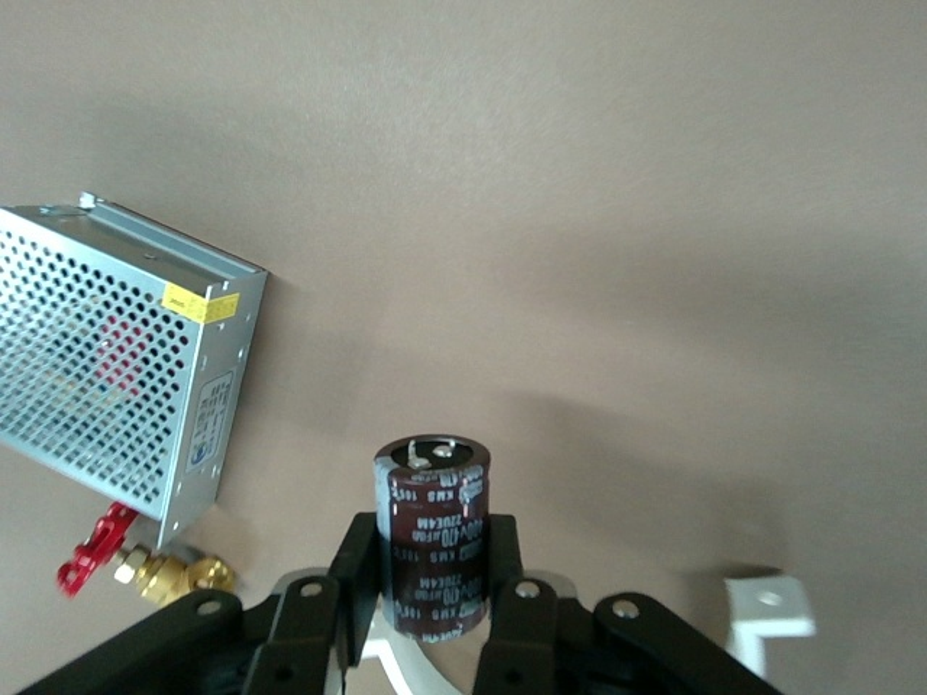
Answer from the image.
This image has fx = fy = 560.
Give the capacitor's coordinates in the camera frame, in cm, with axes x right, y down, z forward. (-0.9, 4.5, 13.7)
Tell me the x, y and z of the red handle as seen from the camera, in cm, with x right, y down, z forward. (-17.5, 9.3, 26.4)
